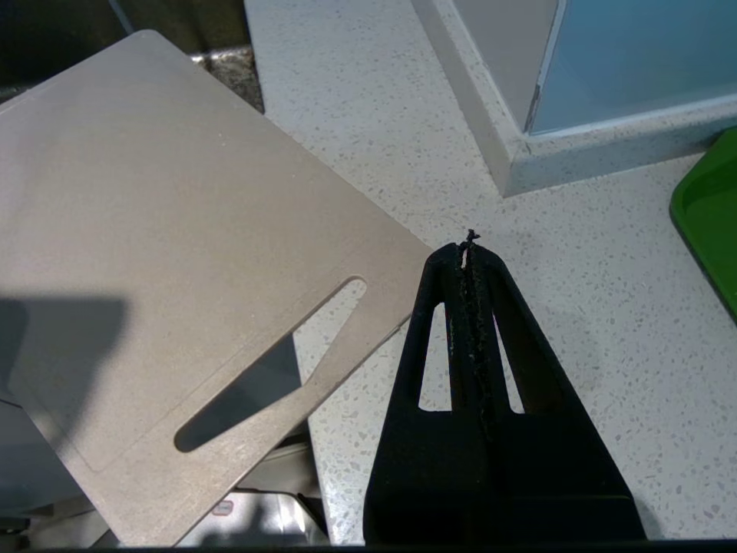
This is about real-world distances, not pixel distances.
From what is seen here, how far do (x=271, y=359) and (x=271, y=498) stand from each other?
637 mm

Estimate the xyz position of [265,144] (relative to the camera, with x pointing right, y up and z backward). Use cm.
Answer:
(-7.8, 10.1, -38.8)

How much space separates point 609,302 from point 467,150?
0.155 meters

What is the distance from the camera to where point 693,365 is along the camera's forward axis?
28.6cm

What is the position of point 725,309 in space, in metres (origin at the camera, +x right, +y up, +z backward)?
(0.231, -0.022, -0.300)

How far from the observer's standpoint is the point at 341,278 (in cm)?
32.8

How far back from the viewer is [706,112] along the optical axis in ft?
1.078

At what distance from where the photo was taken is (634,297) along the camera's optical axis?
0.309 m

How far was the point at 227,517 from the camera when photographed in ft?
2.749

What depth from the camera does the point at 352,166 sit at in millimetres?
377

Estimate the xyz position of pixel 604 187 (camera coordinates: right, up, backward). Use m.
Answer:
(0.174, 0.065, -0.352)

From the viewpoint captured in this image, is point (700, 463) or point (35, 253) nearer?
point (700, 463)

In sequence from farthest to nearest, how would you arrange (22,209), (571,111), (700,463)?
(22,209) → (571,111) → (700,463)

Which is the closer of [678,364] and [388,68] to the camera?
[678,364]

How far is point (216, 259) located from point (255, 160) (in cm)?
8.6

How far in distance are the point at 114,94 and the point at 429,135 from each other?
0.259m

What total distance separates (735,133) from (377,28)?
309 mm

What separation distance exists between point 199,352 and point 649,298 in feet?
0.942

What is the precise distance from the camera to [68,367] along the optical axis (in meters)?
0.313

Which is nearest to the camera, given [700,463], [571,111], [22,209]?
[700,463]

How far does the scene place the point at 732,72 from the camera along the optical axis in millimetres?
310

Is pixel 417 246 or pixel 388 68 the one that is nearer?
pixel 417 246

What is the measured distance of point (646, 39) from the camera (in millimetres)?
272
